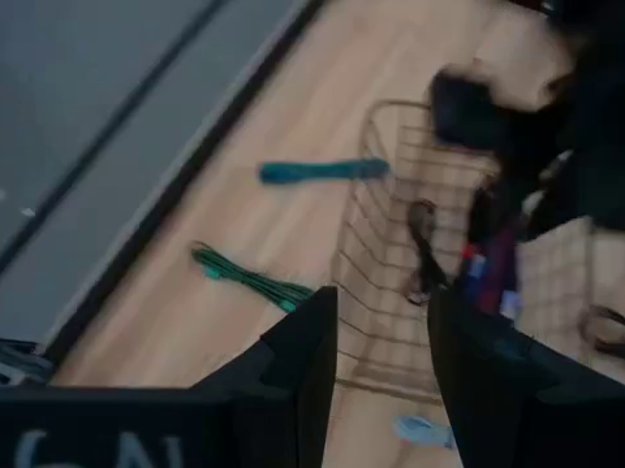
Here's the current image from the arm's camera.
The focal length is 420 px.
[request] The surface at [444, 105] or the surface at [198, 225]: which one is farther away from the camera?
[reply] surface at [198, 225]
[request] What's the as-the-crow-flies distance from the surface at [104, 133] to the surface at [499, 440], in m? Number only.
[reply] 1.932
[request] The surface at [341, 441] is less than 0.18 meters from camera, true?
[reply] No.
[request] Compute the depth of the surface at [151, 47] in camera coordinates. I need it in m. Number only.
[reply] 1.874
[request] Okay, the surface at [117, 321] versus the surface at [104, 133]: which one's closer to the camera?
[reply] surface at [117, 321]
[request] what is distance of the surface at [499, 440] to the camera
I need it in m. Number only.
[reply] 0.066
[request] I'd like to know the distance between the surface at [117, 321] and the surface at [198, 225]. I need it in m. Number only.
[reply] 0.151
